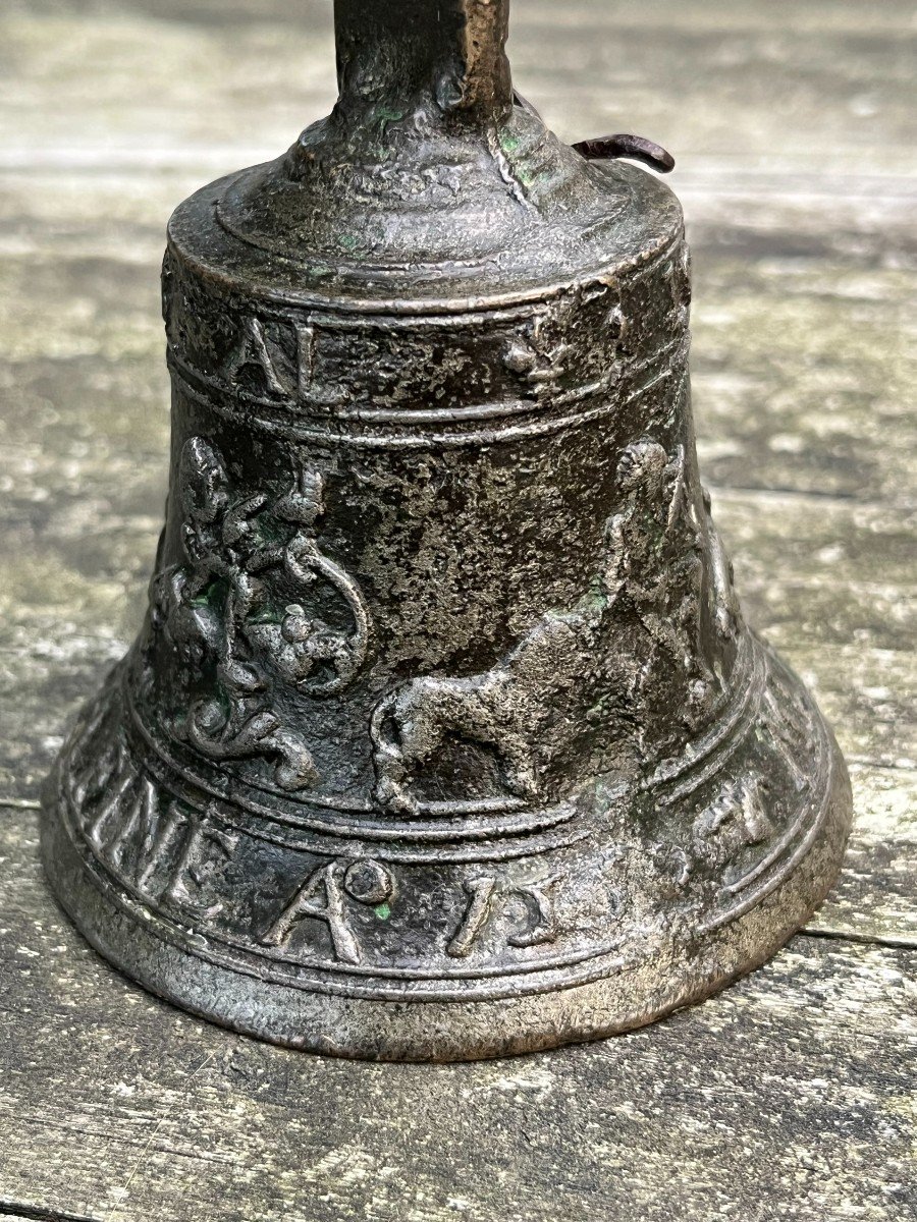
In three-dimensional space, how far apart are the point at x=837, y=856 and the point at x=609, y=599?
Roughly 35 mm in a straight line.

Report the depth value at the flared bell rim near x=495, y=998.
192 mm from the camera.

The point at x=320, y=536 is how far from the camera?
It's 190 mm away.

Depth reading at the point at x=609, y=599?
The camera is 195 mm from the point at x=609, y=599.

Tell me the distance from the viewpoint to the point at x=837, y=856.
About 211 mm from the camera.

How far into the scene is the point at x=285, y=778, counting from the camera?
The camera is 196 mm from the point at x=285, y=778.

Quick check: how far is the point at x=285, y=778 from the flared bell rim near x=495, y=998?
I get 25 mm.

